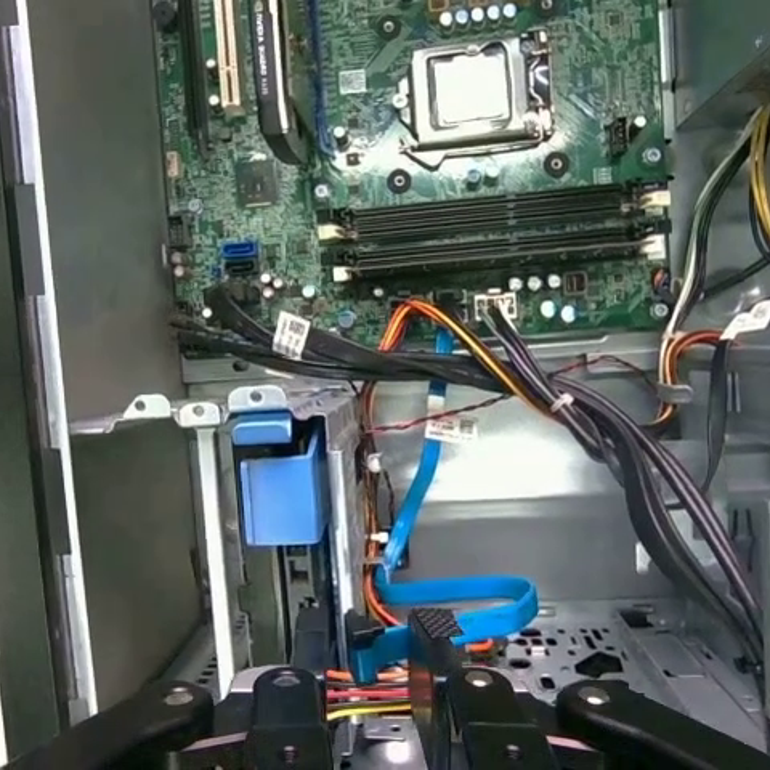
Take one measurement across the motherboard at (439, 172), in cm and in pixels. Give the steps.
Real size ≈ 24.6 cm
Edges: (166, 172), (668, 172)
Apparent size = 668 - 166 = 502 px
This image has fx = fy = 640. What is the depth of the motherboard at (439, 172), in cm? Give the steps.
Depth = focal length × real size / apparent size = 640 × 24.6 / 502 = 31.4 cm
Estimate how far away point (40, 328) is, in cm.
18.3
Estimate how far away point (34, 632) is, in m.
0.184
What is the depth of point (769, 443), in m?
0.225
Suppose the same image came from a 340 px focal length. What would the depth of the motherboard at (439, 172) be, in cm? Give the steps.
Depth = focal length × real size / apparent size = 340 × 24.6 / 502 = 16.7 cm
